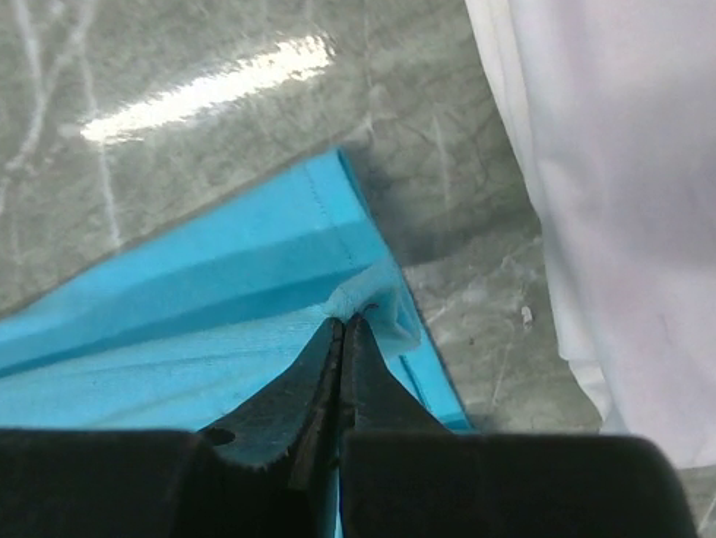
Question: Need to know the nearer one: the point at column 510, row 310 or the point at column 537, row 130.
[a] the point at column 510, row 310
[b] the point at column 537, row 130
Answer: [b]

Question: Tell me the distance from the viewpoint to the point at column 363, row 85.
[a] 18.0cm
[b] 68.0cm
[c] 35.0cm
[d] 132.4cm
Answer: [a]

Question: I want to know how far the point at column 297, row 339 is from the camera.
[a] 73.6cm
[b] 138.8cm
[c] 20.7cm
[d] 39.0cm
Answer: [c]

